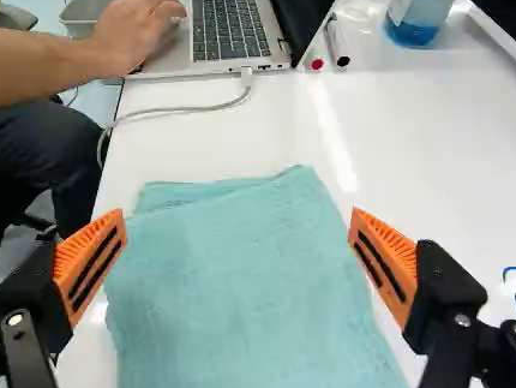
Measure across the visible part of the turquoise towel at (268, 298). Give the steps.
Actual size ≈ 18.3 cm
Opposite edges: (108, 298), (369, 298)
Size in the image = 369 − 108 = 261 px
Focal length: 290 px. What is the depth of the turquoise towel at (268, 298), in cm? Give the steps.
Depth = focal length × actual size / size in the image = 290 × 18.3 / 261 = 20.3 cm
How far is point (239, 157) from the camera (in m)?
0.292
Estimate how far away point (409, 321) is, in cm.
11.8
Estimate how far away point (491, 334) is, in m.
0.102
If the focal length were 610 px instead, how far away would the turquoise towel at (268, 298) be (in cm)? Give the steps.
Depth = focal length × actual size / size in the image = 610 × 18.3 / 261 = 42.8 cm
